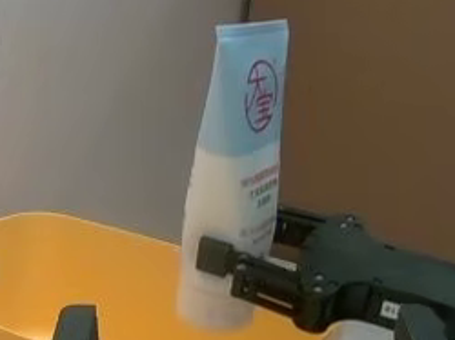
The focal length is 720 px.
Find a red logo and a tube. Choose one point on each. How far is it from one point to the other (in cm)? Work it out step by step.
Red logo: at (259, 80), depth ≈ 36.3 cm
Tube: at (232, 199), depth ≈ 37.7 cm
Difference in the image plane ≈ 6.1 cm
Depth difference = 37.7 - 36.3 = 1.4 cm
Total distance = √(difference in the image plane² + depth difference²) = √(6.1² + 1.4²) = 6.3 cm
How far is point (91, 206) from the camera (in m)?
0.750
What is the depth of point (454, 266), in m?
0.385
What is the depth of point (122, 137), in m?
0.772
